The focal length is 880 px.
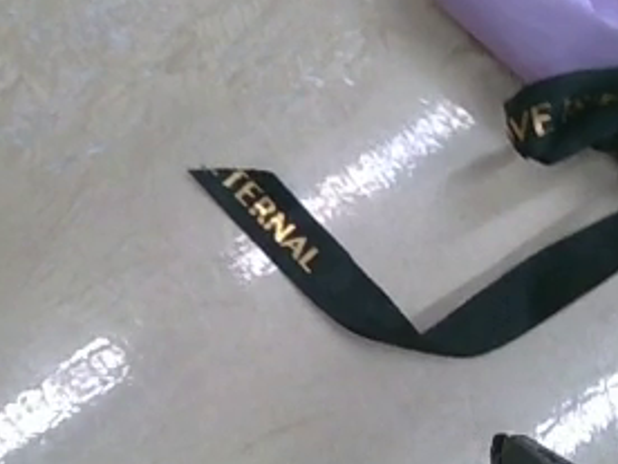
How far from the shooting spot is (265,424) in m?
0.346

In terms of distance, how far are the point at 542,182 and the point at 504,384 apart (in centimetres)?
8.5

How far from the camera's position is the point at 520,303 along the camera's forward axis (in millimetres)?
353

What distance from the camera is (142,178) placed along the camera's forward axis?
35.9 centimetres

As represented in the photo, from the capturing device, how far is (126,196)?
0.358 meters

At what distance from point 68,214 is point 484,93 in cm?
17.9

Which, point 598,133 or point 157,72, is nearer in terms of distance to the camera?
point 598,133

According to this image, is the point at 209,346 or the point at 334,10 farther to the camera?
the point at 334,10

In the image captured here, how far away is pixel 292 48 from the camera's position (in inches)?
14.61

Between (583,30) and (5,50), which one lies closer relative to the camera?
(583,30)

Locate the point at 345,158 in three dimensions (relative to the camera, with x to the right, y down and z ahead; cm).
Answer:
(1.5, -3.0, 36.5)

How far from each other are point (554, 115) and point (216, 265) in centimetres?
14.2

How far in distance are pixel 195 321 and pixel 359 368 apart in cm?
6.9

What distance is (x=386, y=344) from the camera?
353mm

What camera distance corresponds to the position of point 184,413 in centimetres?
34.5

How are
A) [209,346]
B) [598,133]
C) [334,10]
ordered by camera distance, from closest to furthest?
[598,133], [209,346], [334,10]

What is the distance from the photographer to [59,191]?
0.356 metres

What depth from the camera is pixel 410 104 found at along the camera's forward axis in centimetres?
37.0

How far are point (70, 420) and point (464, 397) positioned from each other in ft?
0.522

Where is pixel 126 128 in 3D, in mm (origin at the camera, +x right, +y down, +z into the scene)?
(-75, -42, 362)

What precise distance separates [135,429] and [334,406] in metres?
0.080

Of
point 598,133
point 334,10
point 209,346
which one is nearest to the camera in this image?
point 598,133

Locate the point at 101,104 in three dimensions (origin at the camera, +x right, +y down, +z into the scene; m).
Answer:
(-0.086, -0.052, 0.363)
